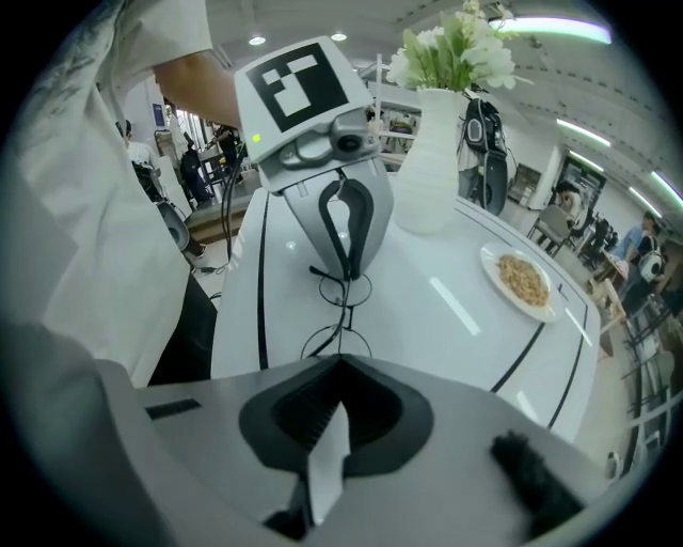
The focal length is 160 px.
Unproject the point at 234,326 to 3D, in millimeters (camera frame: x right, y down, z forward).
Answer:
(-116, 53, 143)

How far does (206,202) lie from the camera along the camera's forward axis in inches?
80.75

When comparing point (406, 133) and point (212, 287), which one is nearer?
point (212, 287)

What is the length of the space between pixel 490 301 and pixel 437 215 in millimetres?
145

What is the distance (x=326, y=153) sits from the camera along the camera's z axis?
0.106 meters

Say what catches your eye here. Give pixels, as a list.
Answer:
- glasses (339, 318)

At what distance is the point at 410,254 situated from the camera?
217 mm

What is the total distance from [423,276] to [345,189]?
13.6cm

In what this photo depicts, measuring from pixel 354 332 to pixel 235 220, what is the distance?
2.424 metres

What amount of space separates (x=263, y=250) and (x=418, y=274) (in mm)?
229

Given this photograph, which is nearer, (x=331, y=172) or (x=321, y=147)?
(x=321, y=147)

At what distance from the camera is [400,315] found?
0.152 metres

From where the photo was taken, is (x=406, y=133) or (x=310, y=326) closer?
(x=310, y=326)

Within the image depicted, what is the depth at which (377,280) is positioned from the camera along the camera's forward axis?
0.186 metres

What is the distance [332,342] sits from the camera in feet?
0.445

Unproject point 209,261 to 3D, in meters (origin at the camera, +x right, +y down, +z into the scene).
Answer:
(-1.524, -0.158, 1.483)

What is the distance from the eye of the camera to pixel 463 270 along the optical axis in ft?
0.634

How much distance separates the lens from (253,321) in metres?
0.149
